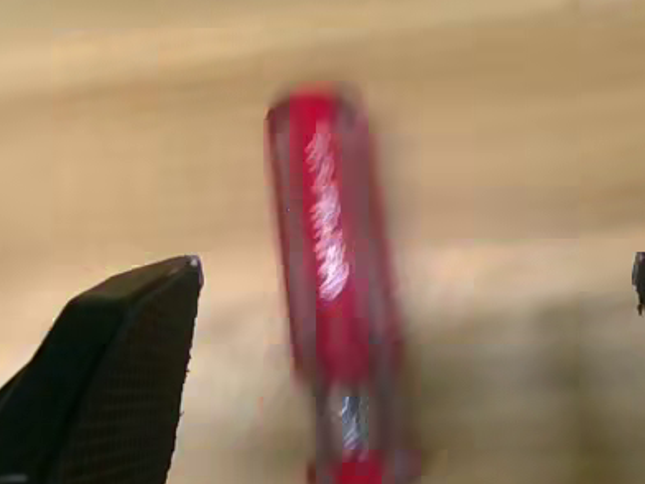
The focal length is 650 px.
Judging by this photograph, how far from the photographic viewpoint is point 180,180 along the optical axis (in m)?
0.159

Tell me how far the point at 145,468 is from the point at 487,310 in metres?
0.083

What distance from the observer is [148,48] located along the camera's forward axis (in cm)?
16.8

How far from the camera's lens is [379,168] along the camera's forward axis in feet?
0.495

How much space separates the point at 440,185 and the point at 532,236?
2.4 centimetres

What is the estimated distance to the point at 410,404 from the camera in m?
0.140

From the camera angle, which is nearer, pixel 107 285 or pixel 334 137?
pixel 107 285

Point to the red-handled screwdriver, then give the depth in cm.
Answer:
(333,288), 13.5 cm

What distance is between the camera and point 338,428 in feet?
0.426

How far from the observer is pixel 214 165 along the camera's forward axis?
0.159m

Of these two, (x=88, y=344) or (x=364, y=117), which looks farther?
(x=364, y=117)

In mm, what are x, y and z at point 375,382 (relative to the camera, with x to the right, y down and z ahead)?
(11, 29, 134)

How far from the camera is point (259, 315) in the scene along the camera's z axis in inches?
5.89

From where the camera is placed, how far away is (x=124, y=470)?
0.240 feet

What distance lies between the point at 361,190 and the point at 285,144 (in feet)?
0.063

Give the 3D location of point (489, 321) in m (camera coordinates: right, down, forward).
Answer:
(0.036, 0.017, 0.139)

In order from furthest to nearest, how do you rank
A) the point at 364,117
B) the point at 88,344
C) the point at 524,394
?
the point at 364,117 > the point at 524,394 > the point at 88,344

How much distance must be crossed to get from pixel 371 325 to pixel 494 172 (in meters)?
0.045
